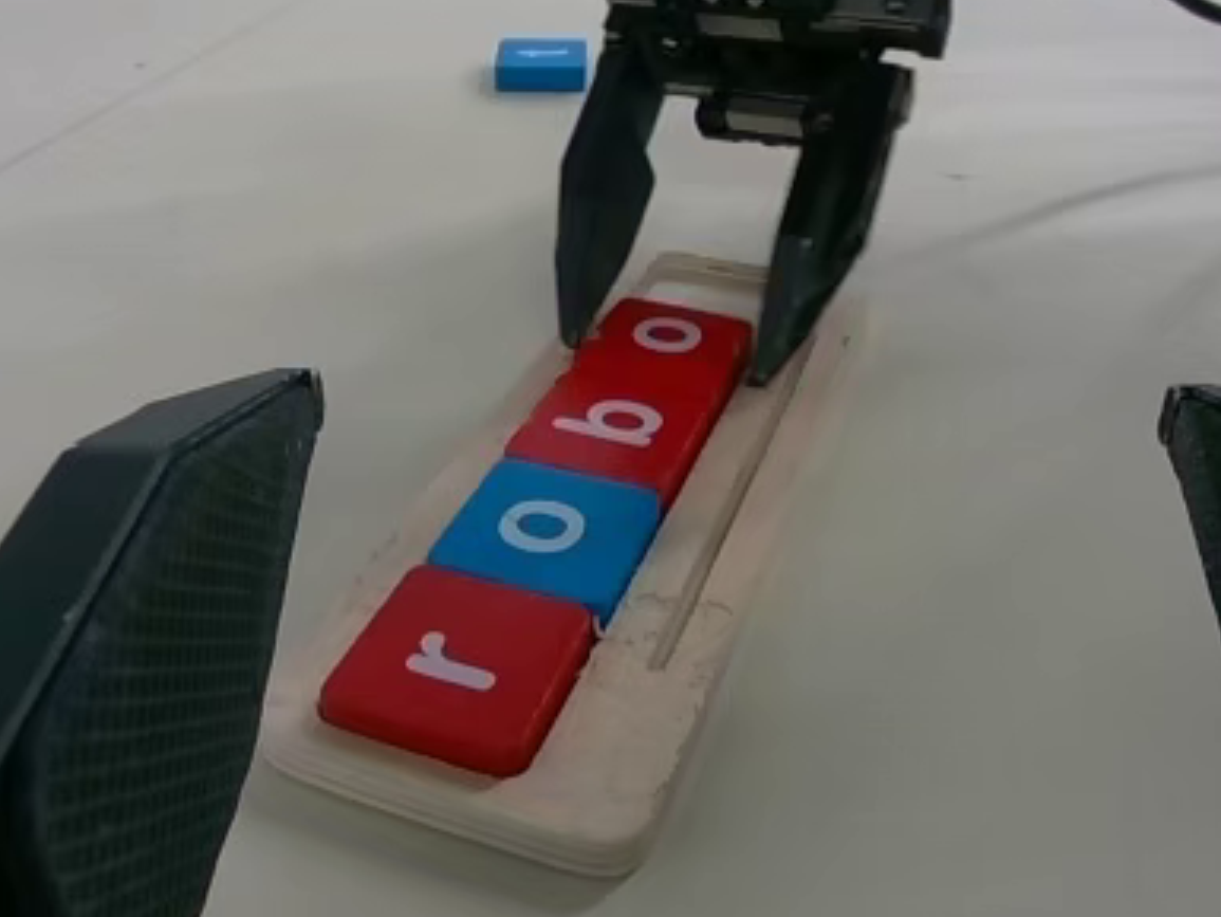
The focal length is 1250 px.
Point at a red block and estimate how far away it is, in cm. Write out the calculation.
Location: (461, 671)
Edge pixels: (359, 634), (561, 699)
Size in the image = sqrt((561 - 359)^2 + (699 - 634)^2) = 212 px
Real size: about 3.3 cm
Distance from the camera = focal length * real size / size in the image = 1250 * 3.3 / 212 = 19.5 cm
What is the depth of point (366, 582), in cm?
20.8
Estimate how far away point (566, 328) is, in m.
0.27
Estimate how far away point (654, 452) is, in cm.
23.8
